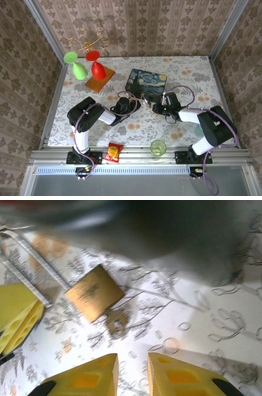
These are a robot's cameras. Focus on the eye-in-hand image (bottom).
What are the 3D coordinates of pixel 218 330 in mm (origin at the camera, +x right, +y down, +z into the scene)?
(43, 16, 85)

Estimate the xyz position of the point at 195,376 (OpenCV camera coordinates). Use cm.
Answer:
(2.5, 3.1, 6.7)

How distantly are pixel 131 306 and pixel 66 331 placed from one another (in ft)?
0.24

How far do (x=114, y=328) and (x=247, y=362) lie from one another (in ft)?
0.26

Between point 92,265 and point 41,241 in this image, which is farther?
point 41,241

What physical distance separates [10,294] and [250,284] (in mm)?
146

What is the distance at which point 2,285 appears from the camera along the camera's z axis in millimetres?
118

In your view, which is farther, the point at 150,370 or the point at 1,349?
the point at 1,349

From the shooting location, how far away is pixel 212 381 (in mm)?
62

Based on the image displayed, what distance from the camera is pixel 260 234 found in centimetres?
7.7

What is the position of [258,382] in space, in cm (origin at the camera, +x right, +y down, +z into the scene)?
(5.6, 3.7, 7.5)

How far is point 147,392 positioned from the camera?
0.345ft

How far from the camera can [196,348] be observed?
0.09 metres

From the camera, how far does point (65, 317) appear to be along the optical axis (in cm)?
15.4

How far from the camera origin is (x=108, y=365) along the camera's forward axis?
0.251ft

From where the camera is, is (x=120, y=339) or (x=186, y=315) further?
(x=120, y=339)

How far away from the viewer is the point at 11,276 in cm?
22.6

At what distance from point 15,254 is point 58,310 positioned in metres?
0.12

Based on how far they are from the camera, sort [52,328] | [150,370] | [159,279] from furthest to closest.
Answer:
[52,328], [159,279], [150,370]

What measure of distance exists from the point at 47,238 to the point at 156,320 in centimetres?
15.0

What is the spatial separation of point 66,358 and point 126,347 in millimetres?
69

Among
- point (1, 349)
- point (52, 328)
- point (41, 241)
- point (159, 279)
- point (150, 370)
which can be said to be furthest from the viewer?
point (41, 241)

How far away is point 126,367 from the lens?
0.12m
